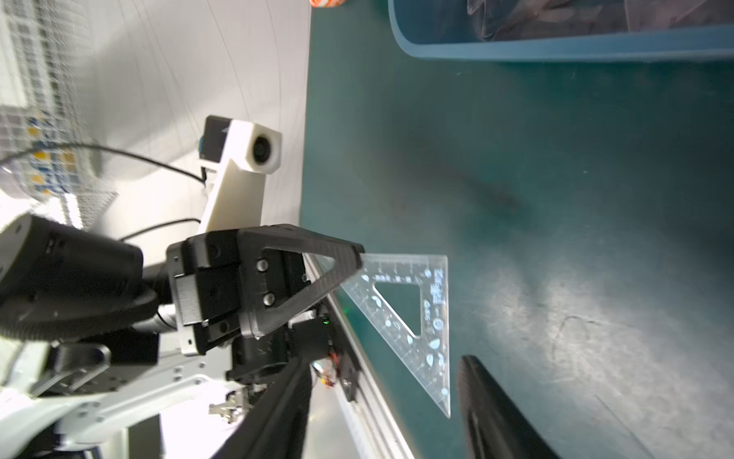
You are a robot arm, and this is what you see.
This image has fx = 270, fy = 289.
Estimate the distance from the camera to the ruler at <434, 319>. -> About 14.0 cm
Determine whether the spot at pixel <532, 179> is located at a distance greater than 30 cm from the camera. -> No
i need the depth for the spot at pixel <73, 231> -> About 16.4 cm
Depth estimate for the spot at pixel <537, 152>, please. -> About 16.1 cm
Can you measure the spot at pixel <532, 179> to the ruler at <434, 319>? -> About 10.0 cm
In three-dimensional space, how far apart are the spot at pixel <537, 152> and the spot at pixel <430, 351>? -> About 12.5 cm
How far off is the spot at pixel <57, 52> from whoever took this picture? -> About 39.3 cm
